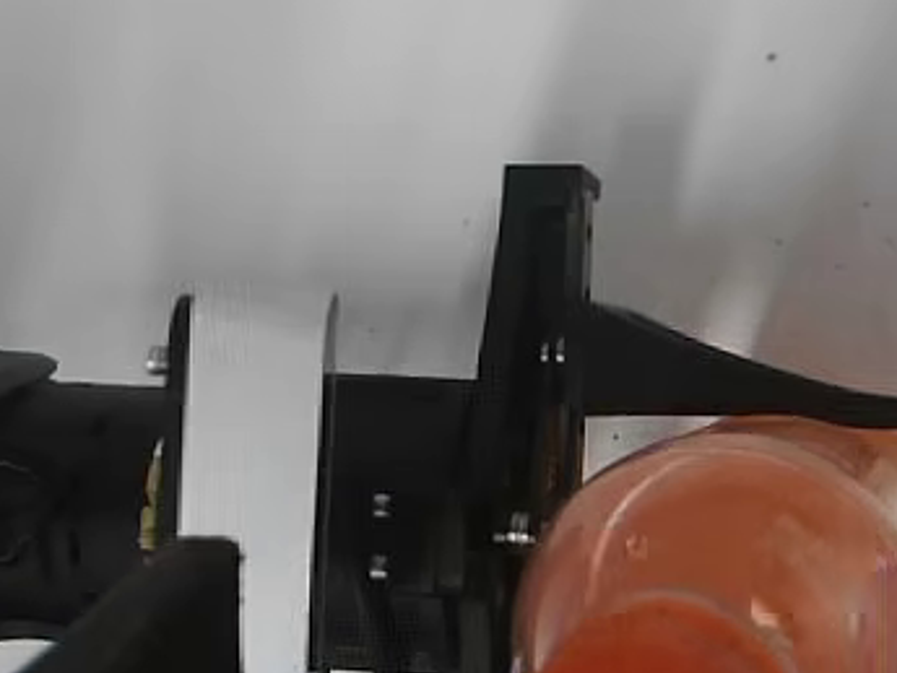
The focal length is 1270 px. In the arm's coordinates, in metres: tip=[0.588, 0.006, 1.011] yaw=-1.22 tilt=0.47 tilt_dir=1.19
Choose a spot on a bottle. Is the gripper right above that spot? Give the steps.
Bottle: at (716, 593)
Where the gripper would land: (695, 517)
Gap right in the picture: about 0.005 m
Gap up in the picture: about -0.006 m
Picture right, in the arm's axes = (cos(yaw), sin(yaw)) = (cos(-1.22), sin(-1.22)) = (0.344, -0.939)
Picture up, in the arm's axes = (-sin(yaw), cos(yaw)) = (0.939, 0.344)
Move = gap right * picture right + gap up * picture up = 0.005 * (0.344, -0.939) + (-0.006) * (0.939, 0.344) = (-0.004, -0.007) m
New position = tip + move = (0.588, 0.006) + (-0.004, -0.007) = (0.584, -0.001) m
Length of the move = sqrt((-0.004)^2 + (-0.007)^2) = 0.008 m
Lined up (within 0.02 m)? 0.008 < 0.02, so yes
